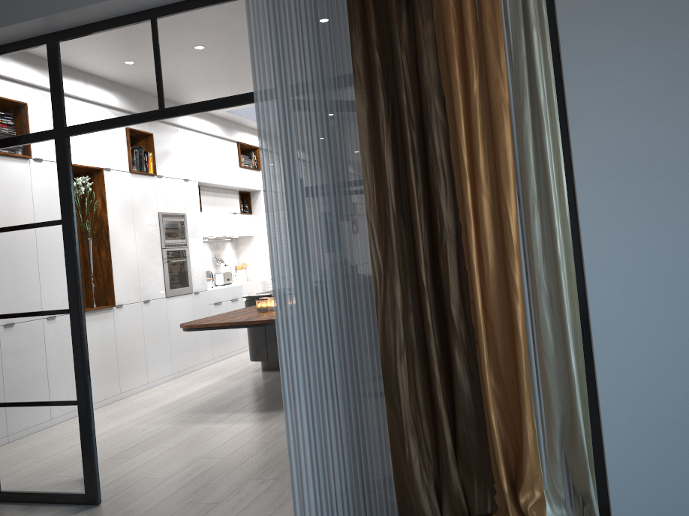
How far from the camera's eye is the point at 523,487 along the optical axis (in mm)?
2663

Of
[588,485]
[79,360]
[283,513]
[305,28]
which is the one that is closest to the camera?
[588,485]

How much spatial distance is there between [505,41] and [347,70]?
0.70 meters

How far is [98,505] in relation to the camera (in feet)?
12.4

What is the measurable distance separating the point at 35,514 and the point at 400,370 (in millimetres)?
2364

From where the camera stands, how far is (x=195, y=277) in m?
8.43

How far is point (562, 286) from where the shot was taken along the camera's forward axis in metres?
2.63

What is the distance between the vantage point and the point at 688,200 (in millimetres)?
2618

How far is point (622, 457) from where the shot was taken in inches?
108

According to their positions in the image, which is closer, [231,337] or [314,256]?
[314,256]

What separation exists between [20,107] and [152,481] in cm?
238

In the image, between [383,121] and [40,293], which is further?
[40,293]

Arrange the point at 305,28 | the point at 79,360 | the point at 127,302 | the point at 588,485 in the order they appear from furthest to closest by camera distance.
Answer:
the point at 127,302 > the point at 79,360 > the point at 305,28 > the point at 588,485

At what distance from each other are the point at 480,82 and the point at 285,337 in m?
1.43

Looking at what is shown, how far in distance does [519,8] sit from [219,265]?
7983 mm

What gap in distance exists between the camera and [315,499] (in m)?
3.11

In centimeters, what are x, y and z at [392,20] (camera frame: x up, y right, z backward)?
(101, 21, -279)

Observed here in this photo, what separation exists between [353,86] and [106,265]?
4.67 metres

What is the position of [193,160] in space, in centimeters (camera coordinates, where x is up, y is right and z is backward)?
(128, -198, -863)

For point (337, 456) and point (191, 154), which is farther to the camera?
point (191, 154)

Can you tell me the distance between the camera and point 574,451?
8.80 ft

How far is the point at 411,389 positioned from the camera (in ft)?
9.16

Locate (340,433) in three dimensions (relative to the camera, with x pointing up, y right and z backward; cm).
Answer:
(-80, -2, -305)
